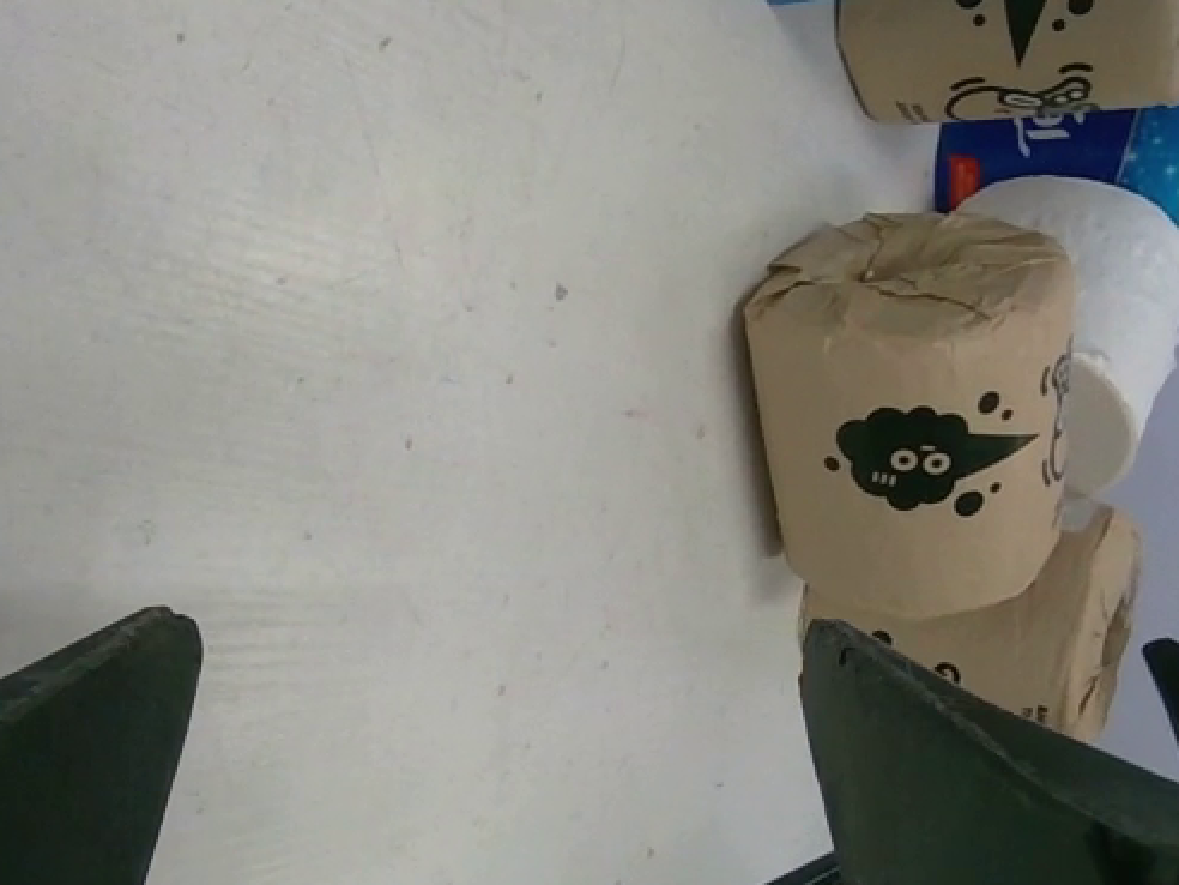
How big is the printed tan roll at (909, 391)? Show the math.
True span ≈ 14.3 cm
Edges: (909, 217), (909, 615)
Span in pixels = 615 - 217 = 398 px
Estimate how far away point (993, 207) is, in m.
0.46
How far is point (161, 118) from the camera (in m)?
0.19
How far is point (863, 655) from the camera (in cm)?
12.3
